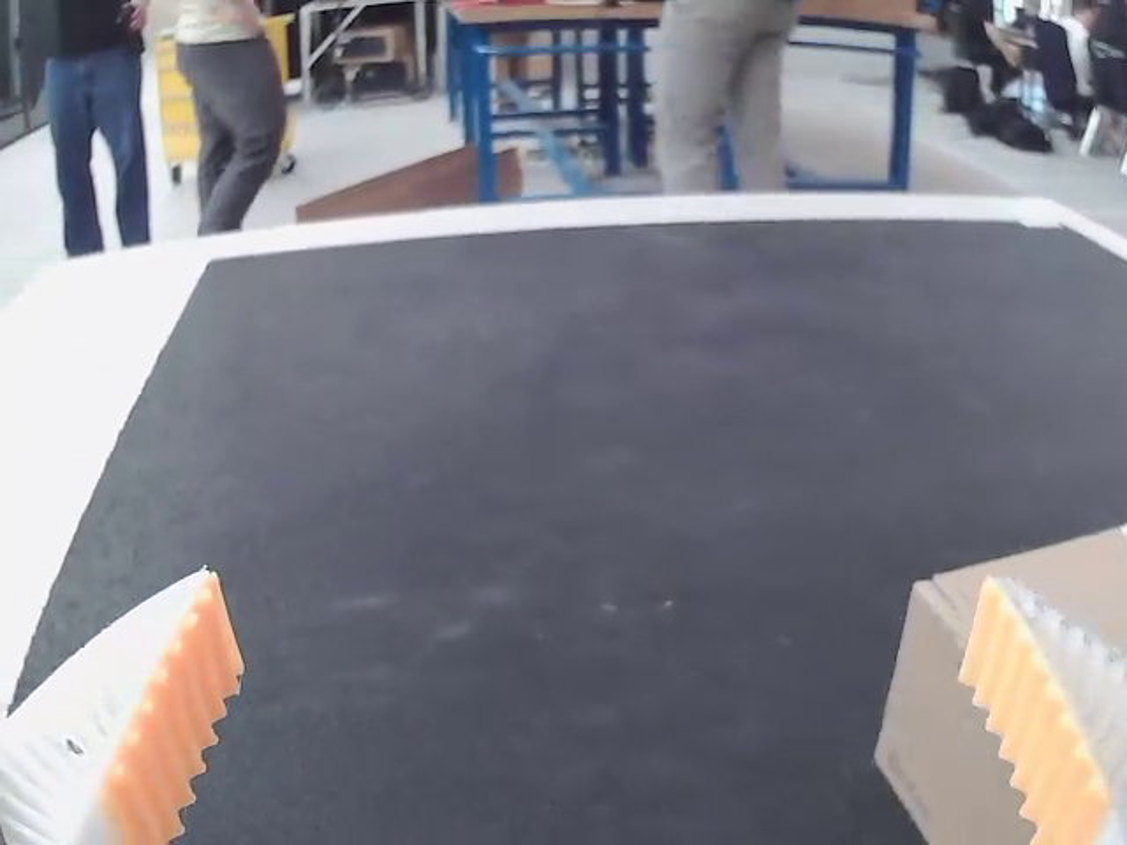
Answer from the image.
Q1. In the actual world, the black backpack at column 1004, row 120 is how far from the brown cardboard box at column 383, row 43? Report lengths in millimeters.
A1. 3789 millimetres

